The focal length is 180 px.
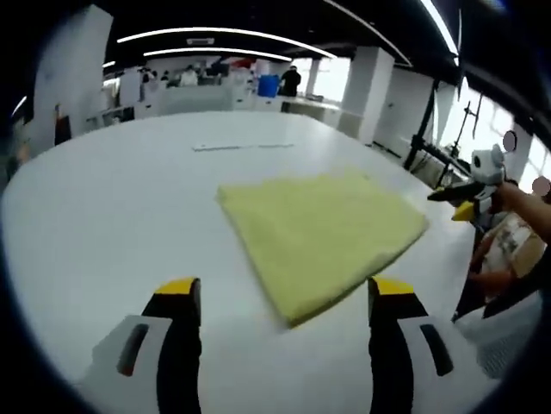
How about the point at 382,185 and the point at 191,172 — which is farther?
the point at 382,185

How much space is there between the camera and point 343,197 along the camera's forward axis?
34.4 centimetres

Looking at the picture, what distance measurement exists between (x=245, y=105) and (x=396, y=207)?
2279 mm

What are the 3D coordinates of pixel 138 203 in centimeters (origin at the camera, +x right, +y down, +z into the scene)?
(-24.6, 0.0, 23.8)

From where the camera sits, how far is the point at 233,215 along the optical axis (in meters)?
0.257

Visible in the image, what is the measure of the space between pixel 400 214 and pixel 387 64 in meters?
4.582

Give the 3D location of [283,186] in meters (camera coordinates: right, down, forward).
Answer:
(0.001, -0.030, 0.332)

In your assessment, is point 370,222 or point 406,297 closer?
point 406,297

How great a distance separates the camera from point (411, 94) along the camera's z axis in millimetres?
3030

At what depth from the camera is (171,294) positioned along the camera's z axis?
7.9 cm

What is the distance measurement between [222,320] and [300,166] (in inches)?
14.33

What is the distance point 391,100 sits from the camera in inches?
139.81

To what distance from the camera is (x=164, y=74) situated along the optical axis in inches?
145.38

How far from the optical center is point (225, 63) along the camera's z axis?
14.409 ft

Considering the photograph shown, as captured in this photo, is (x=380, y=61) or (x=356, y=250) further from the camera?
(x=380, y=61)

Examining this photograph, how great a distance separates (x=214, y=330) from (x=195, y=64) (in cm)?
652.0

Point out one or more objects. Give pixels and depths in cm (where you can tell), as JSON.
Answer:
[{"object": "yellow garment", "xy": [320, 237], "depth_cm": 24.7}, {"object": "table", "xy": [103, 216]}]

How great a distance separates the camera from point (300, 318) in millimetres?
151
